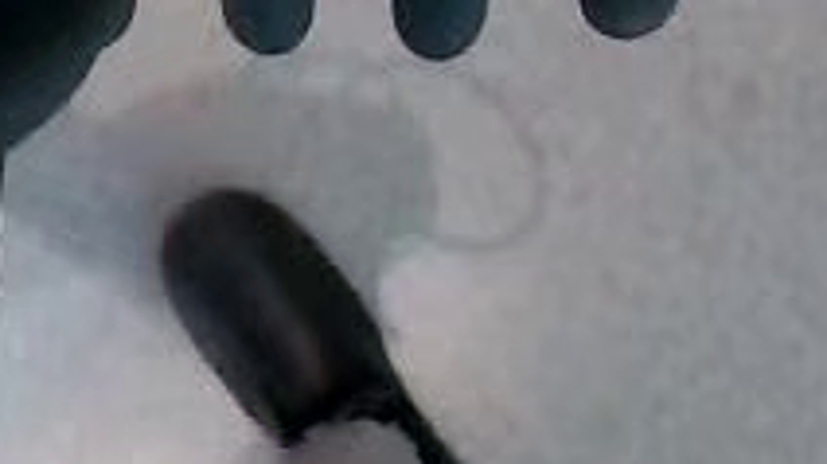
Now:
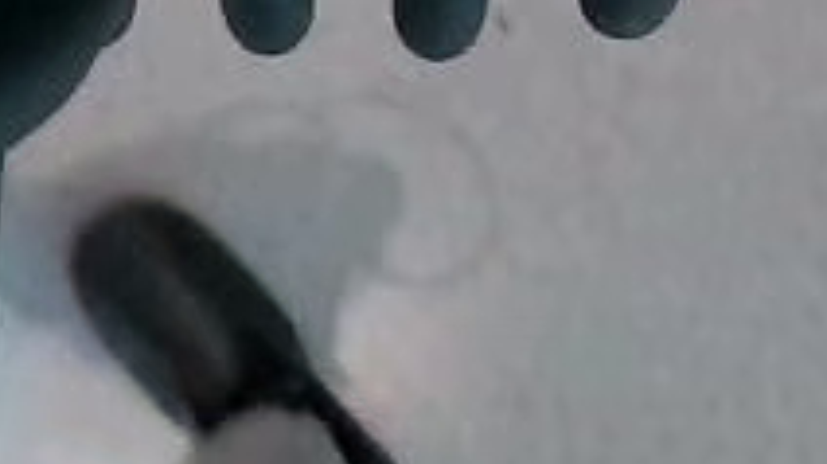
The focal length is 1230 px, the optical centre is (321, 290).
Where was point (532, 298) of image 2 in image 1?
[628, 322]
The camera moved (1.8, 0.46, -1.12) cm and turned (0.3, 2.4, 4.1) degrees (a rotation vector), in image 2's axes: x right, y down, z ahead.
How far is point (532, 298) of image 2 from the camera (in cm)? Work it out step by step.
Same point in image 1: (628, 322)
Lens distortion: small
Corrected for the turn = (628, 322) rotated by (-0.3, -2.4, -4.1) degrees = (576, 308)
Parallax in x = 576 - 532 = 44 px
Pixels from centre = 576 - 321 = 255 px
Depth = (focal length × move right - pixels from centre × move ahead) / parallax = (1230 × 1.8 - 255 × (-1.12)) / 44 = (2214 - (-285.6)) / 44 = 2499.6 / 44 = 56.8 cm
